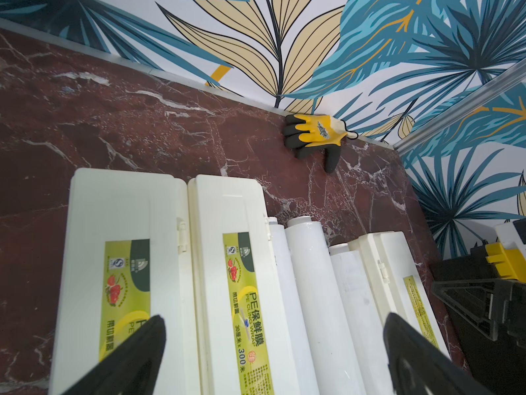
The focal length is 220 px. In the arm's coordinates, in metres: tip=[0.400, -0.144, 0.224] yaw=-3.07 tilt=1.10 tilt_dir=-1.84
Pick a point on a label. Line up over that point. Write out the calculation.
Label: at (253, 365)
Going straight down, the gripper lands at: (193, 329)
Error right in the picture ≈ 0.053 m
Error up in the picture ≈ -0.026 m
Picture right, in the arm's axes = (cos(yaw), sin(yaw)) = (cos(-3.07), sin(-3.07)) = (-0.997, -0.072)
Picture up, in the arm's axes = (-sin(yaw), cos(yaw)) = (0.072, -0.997)
Move = error right × picture right + error up × picture up = 0.053 × (-0.997, -0.072) + (-0.026) × (0.072, -0.997) = (-0.055, 0.022) m
Target = tip + move = (0.400, -0.144) + (-0.055, 0.022) = (0.345, -0.122) m
Length of the move = √((-0.055)² + 0.022²) = 0.059 m
Lined up to begin with (within 0.02 m)? 0.059 ≥ 0.02, so no
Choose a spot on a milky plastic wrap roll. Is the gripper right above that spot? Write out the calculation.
Milky plastic wrap roll: at (337, 369)
Going straight down, the gripper lands at: (193, 329)
Error right in the picture ≈ 0.190 m
Error up in the picture ≈ -0.039 m
Picture right, in the arm's axes = (cos(yaw), sin(yaw)) = (cos(-3.07), sin(-3.07)) = (-0.997, -0.072)
Picture up, in the arm's axes = (-sin(yaw), cos(yaw)) = (0.072, -0.997)
Move = error right × picture right + error up × picture up = 0.190 × (-0.997, -0.072) + (-0.039) × (0.072, -0.997) = (-0.192, 0.025) m
Target = tip + move = (0.400, -0.144) + (-0.192, 0.025) = (0.208, -0.119) m
Length of the move = √((-0.192)² + 0.025²) = 0.194 m
Lined up (within 0.02 m)? 0.194 ≥ 0.02, so no
